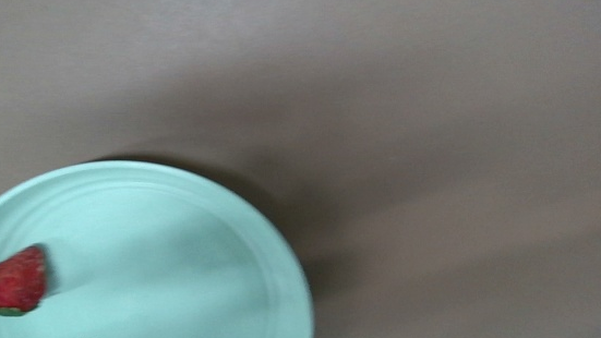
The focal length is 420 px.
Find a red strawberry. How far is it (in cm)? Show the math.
Pixel: (13, 290)
Edge pixels: (4, 261), (30, 310)
Span in the image = √((30 − 4)² + (310 − 261)²) = 55 px
Real span ≈ 2.9 cm
Distance = focal length × real span ÷ span in the image = 420 × 2.9 ÷ 55 = 22.1 cm
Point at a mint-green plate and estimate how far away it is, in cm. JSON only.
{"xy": [176, 274], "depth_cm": 24.2}
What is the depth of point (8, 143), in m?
0.22
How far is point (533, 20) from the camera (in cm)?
21.6
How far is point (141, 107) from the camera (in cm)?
21.7
